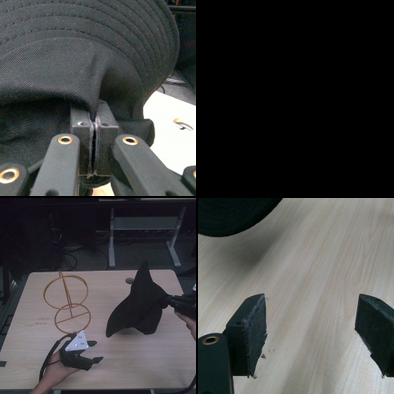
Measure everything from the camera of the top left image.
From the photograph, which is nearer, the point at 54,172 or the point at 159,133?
the point at 54,172

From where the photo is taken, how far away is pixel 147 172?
0.06 metres

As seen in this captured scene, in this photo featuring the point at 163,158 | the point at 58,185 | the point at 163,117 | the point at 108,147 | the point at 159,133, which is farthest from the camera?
the point at 163,117

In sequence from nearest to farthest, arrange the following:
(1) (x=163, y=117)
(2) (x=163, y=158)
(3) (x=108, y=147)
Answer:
(3) (x=108, y=147)
(2) (x=163, y=158)
(1) (x=163, y=117)

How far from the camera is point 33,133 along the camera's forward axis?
8.8 centimetres

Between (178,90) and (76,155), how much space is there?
187.7cm

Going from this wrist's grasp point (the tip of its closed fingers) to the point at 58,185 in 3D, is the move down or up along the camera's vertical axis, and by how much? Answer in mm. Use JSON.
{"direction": "down", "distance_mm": 18}

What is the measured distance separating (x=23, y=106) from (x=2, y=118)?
12 mm

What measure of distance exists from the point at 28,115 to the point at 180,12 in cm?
115.1

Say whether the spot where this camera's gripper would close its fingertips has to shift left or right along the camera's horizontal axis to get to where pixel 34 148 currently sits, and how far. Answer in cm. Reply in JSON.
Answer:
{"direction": "left", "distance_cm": 2.3}

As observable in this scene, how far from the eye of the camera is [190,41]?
1561 millimetres

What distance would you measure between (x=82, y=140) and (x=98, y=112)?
1.7cm

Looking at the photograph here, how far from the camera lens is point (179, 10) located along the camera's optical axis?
102.7 centimetres

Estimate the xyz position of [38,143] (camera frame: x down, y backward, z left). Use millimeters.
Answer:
(24, -88, 31)

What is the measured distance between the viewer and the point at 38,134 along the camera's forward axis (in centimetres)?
8.8

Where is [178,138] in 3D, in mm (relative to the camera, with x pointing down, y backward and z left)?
(88, -420, -172)

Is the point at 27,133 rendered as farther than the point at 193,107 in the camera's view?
No

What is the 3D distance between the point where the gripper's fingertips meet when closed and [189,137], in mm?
380

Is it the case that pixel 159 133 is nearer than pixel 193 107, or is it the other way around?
pixel 159 133

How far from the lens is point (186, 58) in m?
1.64

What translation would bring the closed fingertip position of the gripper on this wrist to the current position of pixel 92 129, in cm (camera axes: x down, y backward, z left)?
(0.8, 3.3, -0.7)

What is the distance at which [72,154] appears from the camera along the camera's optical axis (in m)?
0.06

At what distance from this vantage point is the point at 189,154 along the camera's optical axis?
0.39 metres

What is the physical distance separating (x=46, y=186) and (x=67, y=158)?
0.044 feet

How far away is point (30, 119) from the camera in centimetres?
8.7

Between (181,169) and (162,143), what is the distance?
2.52 inches

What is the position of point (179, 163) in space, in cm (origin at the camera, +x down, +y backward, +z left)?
(12.6, -36.8, -15.3)
